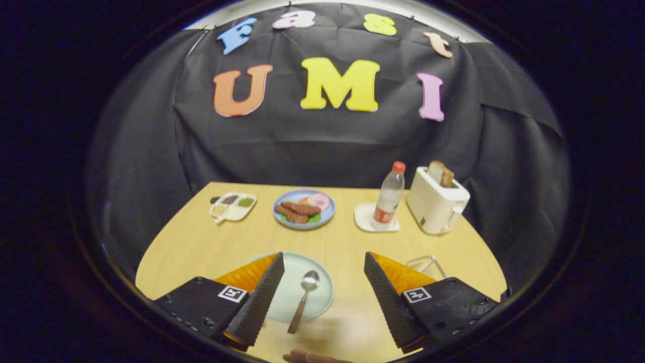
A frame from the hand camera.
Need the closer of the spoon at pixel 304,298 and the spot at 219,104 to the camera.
The spoon at pixel 304,298
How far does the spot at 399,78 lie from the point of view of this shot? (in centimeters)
~54.4 centimeters
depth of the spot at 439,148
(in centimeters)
~70.9 centimeters
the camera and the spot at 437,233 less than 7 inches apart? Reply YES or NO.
NO
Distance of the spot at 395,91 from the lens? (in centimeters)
~58.3 centimeters
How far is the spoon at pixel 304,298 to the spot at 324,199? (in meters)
~0.396 meters
